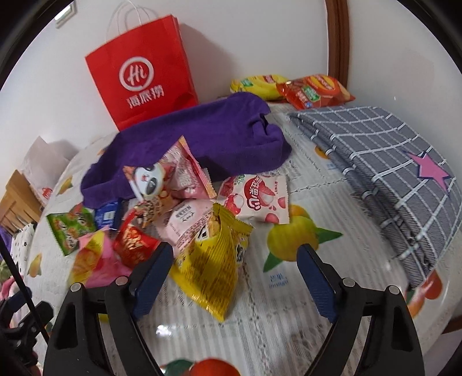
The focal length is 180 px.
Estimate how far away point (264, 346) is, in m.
0.102
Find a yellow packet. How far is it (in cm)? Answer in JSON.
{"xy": [213, 260], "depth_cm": 11.6}
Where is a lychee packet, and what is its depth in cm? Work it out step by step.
Location: (260, 200)
Edges: (218, 199), (288, 199)
Size in pixels = 288 - 218 = 70 px
Physical size ≈ 7.6 cm
Distance = focal length · physical size / size in pixels = 180 · 7.6 / 70 = 19.5 cm
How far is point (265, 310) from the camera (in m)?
0.123
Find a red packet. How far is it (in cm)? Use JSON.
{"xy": [134, 242], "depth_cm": 15.8}
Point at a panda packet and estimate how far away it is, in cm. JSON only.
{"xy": [152, 182], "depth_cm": 15.0}
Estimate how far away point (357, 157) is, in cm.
17.8
